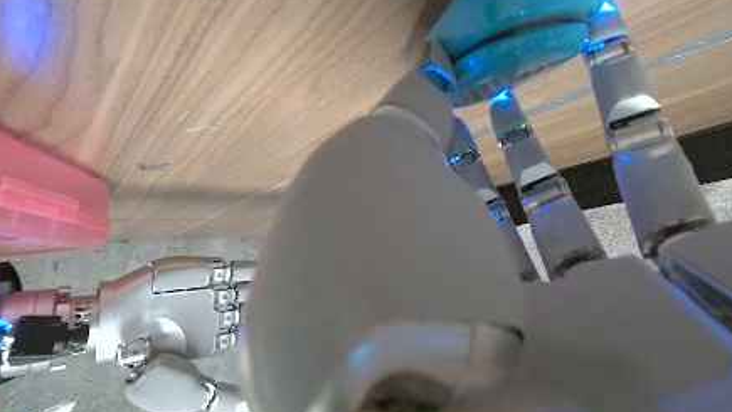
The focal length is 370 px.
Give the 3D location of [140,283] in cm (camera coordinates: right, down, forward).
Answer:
(-19.1, 6.0, 35.6)

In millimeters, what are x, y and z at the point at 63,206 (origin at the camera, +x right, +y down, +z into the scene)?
(-209, -1, 296)

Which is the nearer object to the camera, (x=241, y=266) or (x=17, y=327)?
(x=17, y=327)

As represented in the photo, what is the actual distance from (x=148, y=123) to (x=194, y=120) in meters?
0.028

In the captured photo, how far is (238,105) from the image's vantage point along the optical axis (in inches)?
9.50

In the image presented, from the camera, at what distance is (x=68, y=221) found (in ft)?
0.992

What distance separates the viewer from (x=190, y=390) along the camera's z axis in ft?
1.164

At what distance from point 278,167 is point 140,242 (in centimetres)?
53.1

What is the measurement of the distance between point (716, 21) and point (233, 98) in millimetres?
274

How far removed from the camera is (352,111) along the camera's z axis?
0.857 ft

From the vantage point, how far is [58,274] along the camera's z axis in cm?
71.2

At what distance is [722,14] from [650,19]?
0.139 ft

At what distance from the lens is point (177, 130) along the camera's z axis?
275mm

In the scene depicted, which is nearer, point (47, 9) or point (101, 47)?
point (47, 9)

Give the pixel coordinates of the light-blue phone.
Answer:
[525,21]

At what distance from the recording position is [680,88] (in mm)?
255

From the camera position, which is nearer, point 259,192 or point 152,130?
point 152,130

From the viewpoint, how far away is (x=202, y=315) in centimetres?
37.8
